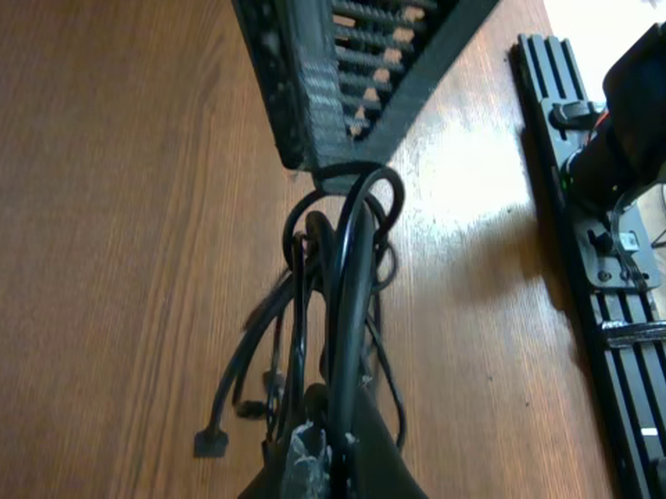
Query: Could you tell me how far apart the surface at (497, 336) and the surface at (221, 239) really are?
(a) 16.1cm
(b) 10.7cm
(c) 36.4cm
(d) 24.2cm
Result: d
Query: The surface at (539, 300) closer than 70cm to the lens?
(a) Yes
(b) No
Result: a
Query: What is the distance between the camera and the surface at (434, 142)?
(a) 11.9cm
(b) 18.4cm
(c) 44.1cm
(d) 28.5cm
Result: c
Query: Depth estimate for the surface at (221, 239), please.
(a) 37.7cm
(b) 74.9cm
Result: a
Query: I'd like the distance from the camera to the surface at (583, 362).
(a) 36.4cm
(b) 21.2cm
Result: a
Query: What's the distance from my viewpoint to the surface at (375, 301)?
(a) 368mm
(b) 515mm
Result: a
